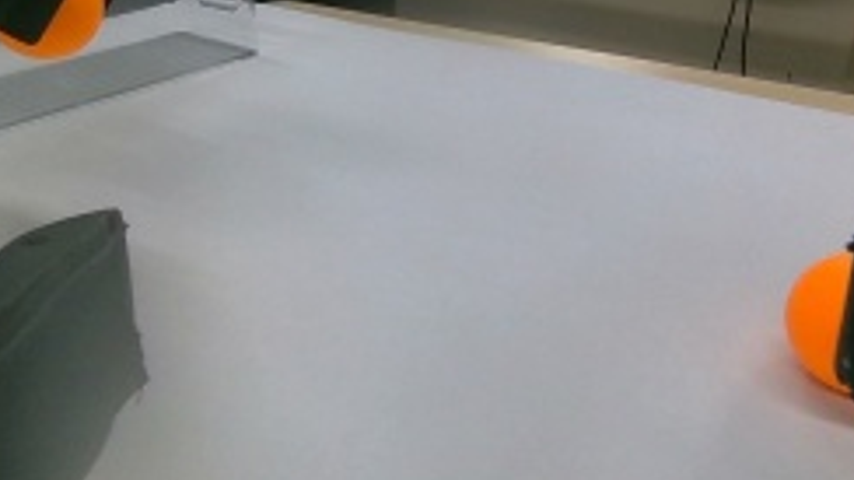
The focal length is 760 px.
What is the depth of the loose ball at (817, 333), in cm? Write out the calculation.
Actual span ≈ 3.4 cm
Edge pixels: (816, 379), (819, 260)
Span in pixels = √((819 - 816)² + (379 - 260)²) = 119 px
Depth = focal length · actual span / span in pixels = 760 · 3.4 / 119 = 21.7 cm
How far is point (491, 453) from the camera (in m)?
0.20
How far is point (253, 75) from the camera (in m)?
0.49
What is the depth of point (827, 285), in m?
0.21
